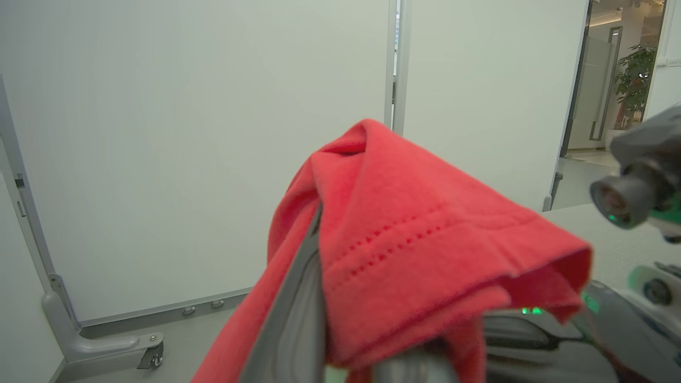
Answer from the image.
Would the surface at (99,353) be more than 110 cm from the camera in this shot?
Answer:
No
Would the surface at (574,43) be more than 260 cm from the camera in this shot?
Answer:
No
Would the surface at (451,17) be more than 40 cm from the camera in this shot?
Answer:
Yes
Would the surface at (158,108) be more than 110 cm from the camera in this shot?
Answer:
No
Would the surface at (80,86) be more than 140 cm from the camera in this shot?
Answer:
No
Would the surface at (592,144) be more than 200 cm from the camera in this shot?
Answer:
Yes
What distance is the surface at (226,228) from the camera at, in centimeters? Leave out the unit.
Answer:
77.0
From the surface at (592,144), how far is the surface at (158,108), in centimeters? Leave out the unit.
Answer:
572.8
